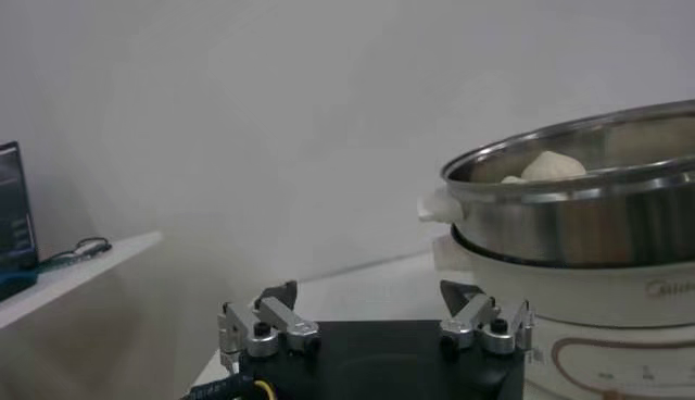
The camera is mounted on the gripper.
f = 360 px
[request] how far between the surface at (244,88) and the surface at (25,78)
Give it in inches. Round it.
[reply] 18 inches
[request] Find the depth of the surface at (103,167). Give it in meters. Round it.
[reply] 0.75 meters
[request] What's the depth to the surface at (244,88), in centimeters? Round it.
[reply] 70 centimeters
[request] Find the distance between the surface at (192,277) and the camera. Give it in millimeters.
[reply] 800 millimeters
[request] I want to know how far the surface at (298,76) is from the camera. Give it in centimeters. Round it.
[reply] 69 centimeters
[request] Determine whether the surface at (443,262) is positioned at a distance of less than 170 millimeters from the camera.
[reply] No
